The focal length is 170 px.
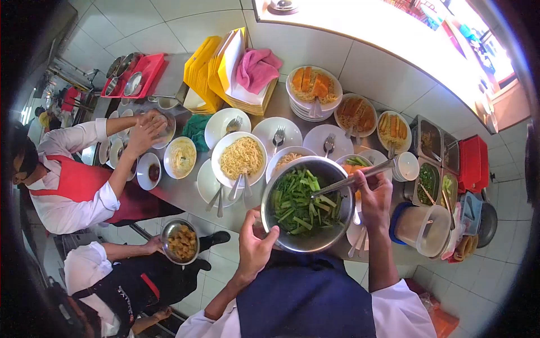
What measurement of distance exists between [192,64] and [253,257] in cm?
51.0

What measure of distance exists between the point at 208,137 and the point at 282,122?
0.272 metres

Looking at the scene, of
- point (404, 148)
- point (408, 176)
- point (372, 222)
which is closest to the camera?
point (372, 222)

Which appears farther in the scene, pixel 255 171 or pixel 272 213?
pixel 255 171

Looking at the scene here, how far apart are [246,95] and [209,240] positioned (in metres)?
1.303

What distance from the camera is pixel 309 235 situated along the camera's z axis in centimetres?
40.5

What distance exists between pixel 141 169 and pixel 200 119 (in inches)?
13.97

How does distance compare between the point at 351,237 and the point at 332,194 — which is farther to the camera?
the point at 351,237

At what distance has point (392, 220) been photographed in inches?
20.94

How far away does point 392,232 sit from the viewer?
1.691ft

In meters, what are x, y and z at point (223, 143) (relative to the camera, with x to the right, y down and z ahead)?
(-0.161, -0.065, 0.529)

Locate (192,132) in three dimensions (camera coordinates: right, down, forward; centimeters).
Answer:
(-32.1, -12.5, 61.5)

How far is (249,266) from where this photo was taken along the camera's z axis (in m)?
0.291

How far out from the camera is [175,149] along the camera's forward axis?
61.5 cm

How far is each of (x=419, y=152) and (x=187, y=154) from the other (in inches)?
35.01

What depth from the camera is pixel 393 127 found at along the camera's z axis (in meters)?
0.524

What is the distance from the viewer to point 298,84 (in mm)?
473

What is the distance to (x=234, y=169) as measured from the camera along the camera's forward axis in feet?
1.702

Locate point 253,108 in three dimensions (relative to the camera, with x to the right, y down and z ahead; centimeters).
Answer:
(-6.8, -18.1, 54.5)

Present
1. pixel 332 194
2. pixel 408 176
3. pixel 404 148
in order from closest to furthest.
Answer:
pixel 332 194 < pixel 408 176 < pixel 404 148

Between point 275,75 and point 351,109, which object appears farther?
point 351,109

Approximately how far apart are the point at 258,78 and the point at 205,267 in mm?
1593

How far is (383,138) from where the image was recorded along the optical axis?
55.4 cm
